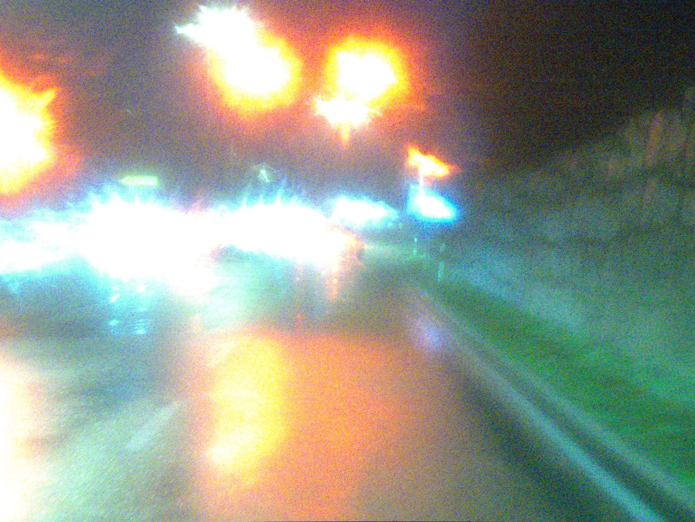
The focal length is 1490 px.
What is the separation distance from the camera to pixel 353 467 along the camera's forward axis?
9743 mm

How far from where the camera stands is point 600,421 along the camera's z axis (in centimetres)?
1134

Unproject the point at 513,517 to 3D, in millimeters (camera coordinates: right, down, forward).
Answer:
(888, 1367, 7977)

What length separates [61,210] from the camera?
182 feet

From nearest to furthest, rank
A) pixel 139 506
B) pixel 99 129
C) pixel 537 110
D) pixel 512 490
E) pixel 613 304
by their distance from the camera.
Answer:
pixel 139 506 → pixel 512 490 → pixel 613 304 → pixel 537 110 → pixel 99 129

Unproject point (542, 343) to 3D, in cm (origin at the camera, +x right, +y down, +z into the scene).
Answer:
(233, 98, 1770)

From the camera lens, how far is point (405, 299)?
1834 inches

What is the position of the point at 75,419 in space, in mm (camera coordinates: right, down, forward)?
(-2061, 1188, 11317)

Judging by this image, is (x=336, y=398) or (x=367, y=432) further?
(x=336, y=398)

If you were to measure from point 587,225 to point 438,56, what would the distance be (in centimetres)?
2680

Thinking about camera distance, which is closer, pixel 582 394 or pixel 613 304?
pixel 582 394

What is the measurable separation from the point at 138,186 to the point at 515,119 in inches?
562

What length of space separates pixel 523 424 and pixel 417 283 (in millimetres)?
34751

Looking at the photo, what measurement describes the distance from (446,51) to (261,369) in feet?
104

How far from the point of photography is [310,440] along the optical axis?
413 inches

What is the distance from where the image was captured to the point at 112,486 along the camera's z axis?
8.75 metres

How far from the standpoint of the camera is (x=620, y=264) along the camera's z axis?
17.2 m

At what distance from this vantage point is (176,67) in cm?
5570

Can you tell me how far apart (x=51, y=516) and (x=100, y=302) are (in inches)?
1912

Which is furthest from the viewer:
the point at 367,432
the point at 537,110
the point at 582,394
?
the point at 537,110

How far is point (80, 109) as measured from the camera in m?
55.2

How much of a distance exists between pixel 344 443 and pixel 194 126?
151 ft

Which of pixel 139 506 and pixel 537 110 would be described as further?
pixel 537 110
